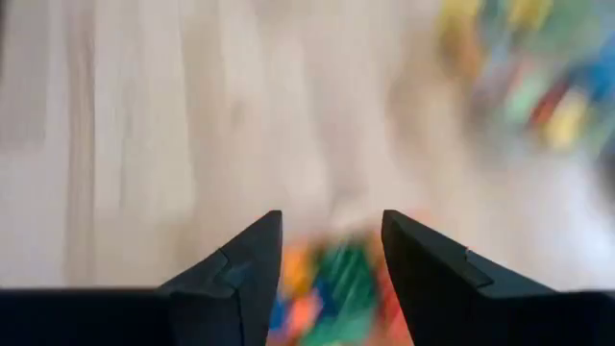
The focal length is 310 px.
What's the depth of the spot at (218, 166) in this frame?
32.7 cm
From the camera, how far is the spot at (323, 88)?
36.4 cm
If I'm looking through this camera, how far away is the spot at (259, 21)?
37.7 cm
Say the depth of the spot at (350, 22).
39.2 cm
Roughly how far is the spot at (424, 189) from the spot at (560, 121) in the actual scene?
20.3 cm
